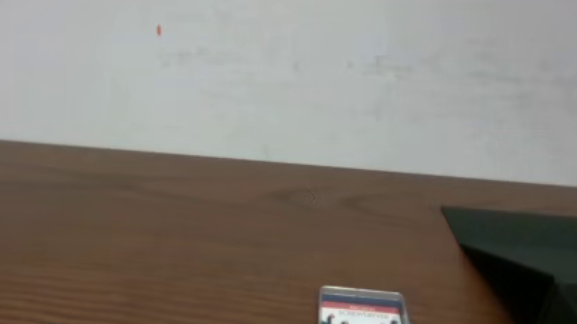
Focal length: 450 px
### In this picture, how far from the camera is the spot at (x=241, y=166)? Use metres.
0.618 metres

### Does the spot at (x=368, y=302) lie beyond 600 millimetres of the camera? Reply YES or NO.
NO

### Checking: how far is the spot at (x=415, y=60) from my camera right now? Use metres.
0.563 metres

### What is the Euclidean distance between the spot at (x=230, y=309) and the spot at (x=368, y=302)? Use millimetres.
114 millimetres

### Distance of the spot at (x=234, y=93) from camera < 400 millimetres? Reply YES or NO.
NO

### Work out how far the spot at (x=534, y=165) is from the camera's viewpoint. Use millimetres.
601 millimetres

